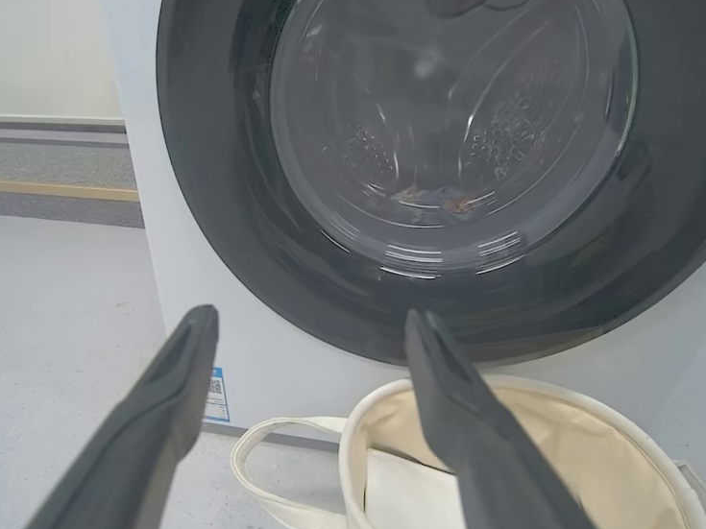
Query: Roughly how much farther back than the spot at pixel 278,248 is the spot at pixel 680,422, in mm? Roughly is fine. Reply in plain English.
Result: Around 297 mm, I think.
Query: Work out which of the spot at pixel 636,374 and the spot at pixel 54,22 is closer to the camera. Reply in plain English.
Result: Going with the spot at pixel 636,374.
Query: Along the viewing direction, how far away is the spot at pixel 257,78, in mm? Roughly is fine. Reply in plain English.
Result: The spot at pixel 257,78 sits about 421 mm away.
Query: Let me know the depth of the spot at pixel 64,296. Measure in mm. Roughly is fine. Reply in plain English.
Result: Roughly 1052 mm.
Query: distance camera the spot at pixel 446,505
Measure in mm. Roughly is fine. Reply in plain English.
Result: Somewhere near 530 mm.
